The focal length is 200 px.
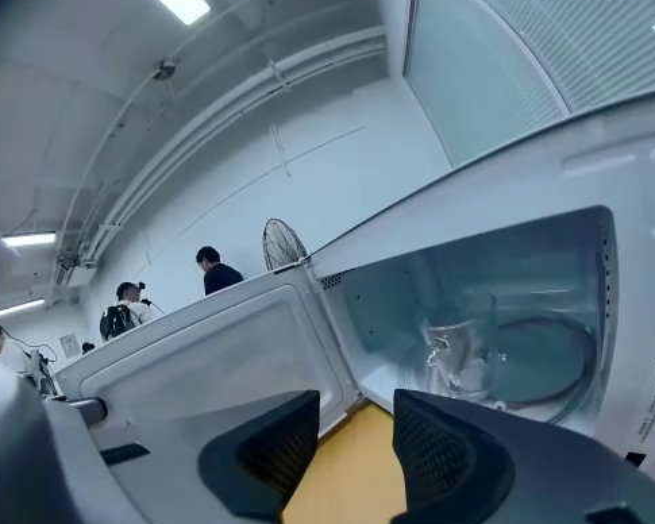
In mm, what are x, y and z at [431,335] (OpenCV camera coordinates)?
(92, 65, 159)

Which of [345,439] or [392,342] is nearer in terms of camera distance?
[345,439]

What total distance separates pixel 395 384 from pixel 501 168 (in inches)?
10.88

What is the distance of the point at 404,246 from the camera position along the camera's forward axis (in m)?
0.128

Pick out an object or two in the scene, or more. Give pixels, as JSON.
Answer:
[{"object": "clear glass cup", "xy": [457, 351]}]

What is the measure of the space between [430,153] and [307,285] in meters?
1.809

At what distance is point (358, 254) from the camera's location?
0.590ft

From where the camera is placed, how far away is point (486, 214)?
0.072m

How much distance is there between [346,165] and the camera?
5.921 ft

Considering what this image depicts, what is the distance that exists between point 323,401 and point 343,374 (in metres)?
0.051

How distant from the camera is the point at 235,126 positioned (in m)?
2.138

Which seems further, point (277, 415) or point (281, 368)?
point (281, 368)

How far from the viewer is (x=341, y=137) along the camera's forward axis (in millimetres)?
1817

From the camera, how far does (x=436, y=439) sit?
5.5 centimetres

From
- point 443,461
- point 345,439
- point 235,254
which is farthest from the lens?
point 235,254

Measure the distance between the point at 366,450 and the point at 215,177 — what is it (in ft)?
9.005

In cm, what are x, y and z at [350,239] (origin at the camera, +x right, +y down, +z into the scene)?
(2.0, -2.0, 18.2)

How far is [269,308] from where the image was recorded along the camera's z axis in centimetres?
25.6
